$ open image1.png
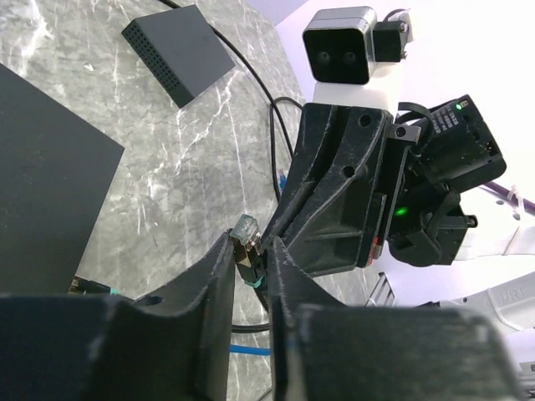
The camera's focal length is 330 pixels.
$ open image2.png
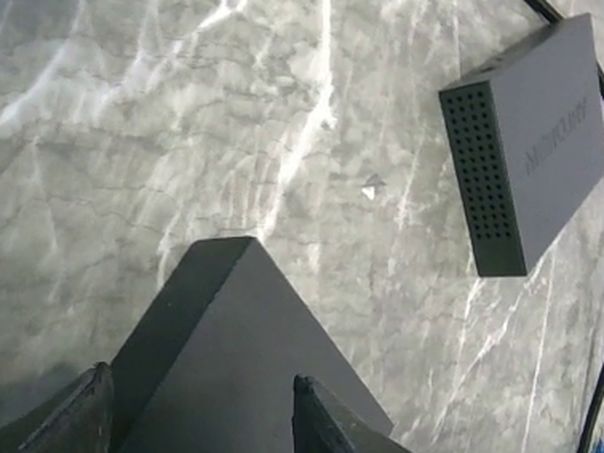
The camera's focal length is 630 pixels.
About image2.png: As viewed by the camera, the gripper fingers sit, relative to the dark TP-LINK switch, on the left.
